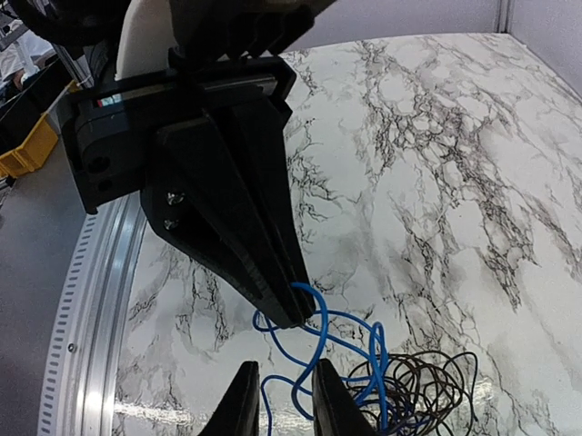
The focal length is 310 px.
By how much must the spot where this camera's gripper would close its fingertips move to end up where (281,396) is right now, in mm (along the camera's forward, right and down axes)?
(131, -3, 94)

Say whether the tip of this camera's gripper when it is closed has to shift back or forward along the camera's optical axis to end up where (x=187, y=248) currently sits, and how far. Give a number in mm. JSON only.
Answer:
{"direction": "forward", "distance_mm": 36}

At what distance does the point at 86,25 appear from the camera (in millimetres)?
105

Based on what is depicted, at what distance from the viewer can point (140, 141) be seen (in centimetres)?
9.2

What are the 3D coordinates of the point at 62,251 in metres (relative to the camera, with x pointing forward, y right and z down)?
(0.387, -0.330, 0.053)

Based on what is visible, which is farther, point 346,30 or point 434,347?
point 346,30

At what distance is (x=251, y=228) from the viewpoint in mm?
101

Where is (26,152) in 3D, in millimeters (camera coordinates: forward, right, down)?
(521, -566, -140)

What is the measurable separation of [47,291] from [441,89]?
64.8 cm

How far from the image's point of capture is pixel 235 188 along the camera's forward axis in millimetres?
100

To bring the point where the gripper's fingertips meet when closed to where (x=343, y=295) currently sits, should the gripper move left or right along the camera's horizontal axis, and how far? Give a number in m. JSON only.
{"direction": "right", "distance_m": 0.051}

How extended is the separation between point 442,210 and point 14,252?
0.67 meters

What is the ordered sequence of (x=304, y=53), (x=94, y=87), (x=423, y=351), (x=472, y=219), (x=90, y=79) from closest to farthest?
1. (x=94, y=87)
2. (x=423, y=351)
3. (x=472, y=219)
4. (x=304, y=53)
5. (x=90, y=79)

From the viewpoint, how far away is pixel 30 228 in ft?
1.46

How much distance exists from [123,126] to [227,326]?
0.23m

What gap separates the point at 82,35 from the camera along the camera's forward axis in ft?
0.36

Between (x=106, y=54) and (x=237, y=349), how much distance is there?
0.791ft

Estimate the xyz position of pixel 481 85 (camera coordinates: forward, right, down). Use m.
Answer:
(0.397, 0.312, -0.205)

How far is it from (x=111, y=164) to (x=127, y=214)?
0.34 meters

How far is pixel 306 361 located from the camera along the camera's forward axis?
238 mm

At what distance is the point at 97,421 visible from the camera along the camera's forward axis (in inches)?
9.13

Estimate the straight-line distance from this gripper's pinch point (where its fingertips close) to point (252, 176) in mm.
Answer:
67

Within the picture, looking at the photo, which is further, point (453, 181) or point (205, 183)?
point (453, 181)

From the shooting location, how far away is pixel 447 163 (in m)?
0.32

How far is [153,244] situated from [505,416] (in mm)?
394

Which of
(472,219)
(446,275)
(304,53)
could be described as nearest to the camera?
(446,275)

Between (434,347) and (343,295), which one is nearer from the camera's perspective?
(434,347)
